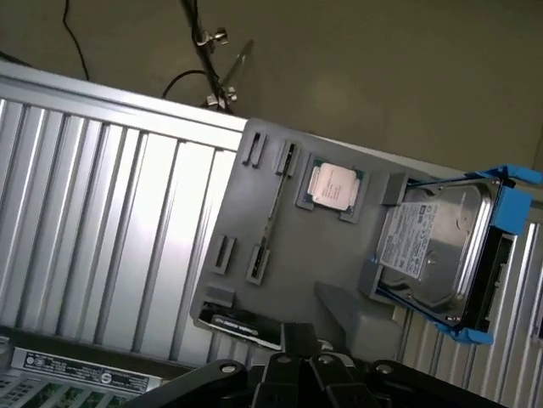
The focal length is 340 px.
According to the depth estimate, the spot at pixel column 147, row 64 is one hundred sixteen centimetres from the camera.
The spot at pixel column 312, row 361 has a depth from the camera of ten centimetres.
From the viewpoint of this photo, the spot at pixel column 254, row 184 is thirty-four centimetres away.
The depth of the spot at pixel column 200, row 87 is one hundred seventeen centimetres.
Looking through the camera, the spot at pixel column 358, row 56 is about one hundred twenty-three centimetres away.
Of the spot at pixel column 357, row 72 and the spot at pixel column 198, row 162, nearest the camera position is the spot at pixel column 198, row 162.
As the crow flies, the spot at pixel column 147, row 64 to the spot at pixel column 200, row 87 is twenty centimetres.
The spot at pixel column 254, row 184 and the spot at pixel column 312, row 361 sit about twenty-five centimetres from each other.
